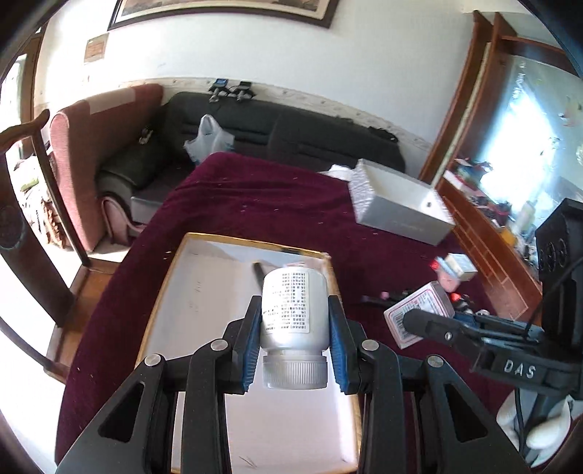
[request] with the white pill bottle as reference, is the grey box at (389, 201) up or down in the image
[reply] Up.
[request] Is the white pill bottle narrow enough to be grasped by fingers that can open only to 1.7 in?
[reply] Yep.
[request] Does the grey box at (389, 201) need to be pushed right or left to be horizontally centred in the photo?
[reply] Left.
